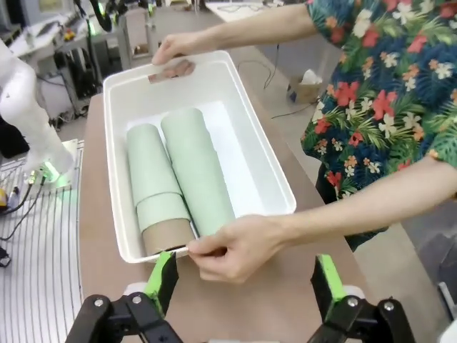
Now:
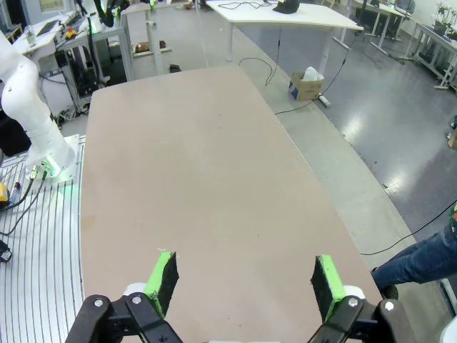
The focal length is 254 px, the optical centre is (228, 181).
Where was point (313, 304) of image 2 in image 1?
[309, 312]
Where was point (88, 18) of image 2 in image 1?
[87, 19]
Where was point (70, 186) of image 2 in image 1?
[68, 192]
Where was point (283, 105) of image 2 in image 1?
[281, 108]
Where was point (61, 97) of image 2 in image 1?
[60, 99]
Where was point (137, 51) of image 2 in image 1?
[136, 52]
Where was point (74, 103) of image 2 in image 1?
[73, 105]
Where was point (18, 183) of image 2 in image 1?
[16, 187]
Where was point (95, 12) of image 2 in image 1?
[93, 14]
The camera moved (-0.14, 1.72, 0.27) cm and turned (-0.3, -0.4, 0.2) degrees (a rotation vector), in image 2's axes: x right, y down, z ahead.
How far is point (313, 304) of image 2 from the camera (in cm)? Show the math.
Same point in image 1: (309, 312)
Lens distortion: too large to triangulate
Estimated depth ≈ 44.7 cm
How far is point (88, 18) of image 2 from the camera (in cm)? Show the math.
Same point in image 1: (87, 19)
Lens distortion: too large to triangulate
Estimated depth ≈ 154.8 cm
